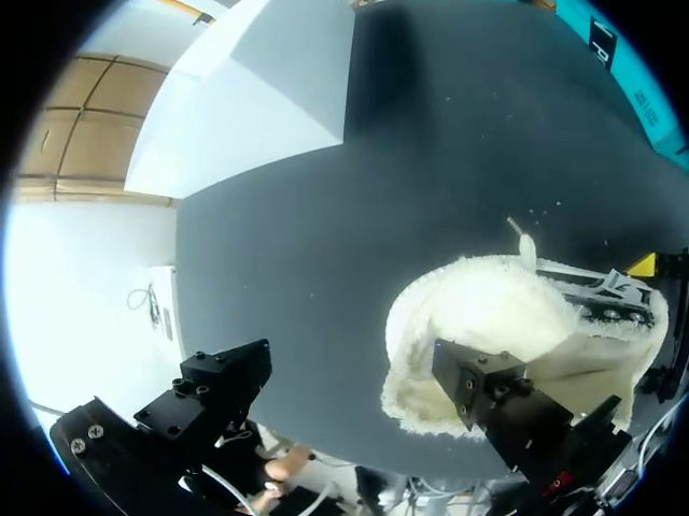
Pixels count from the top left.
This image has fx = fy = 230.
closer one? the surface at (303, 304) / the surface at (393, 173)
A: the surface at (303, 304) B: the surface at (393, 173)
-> B
